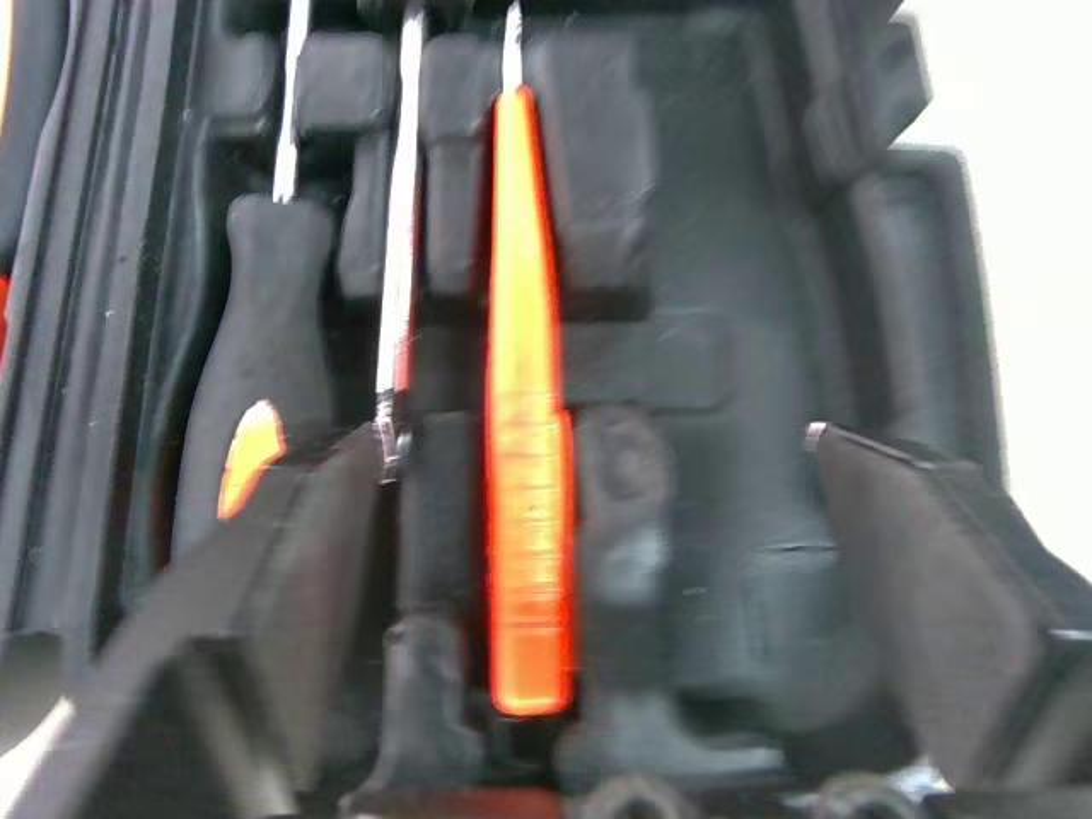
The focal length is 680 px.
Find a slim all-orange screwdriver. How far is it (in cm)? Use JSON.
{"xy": [526, 444], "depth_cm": 10.4}
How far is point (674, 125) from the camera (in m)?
0.140
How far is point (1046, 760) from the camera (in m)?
0.062
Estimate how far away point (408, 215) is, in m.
0.119
